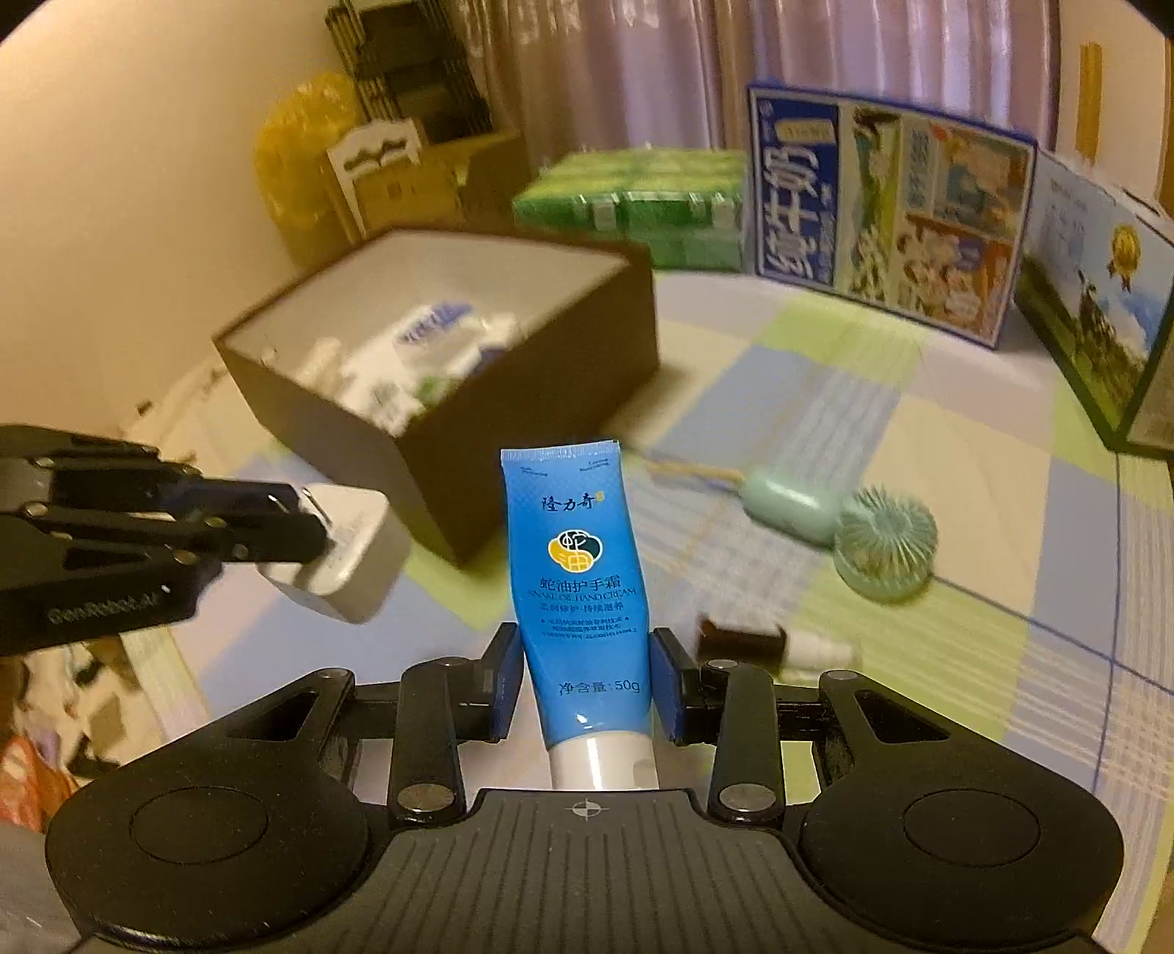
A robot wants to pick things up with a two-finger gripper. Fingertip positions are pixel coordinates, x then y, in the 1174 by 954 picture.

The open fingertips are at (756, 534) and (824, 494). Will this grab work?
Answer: Yes

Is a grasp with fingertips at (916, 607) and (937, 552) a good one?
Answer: No

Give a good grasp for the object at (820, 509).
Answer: [[815, 557], [938, 576]]

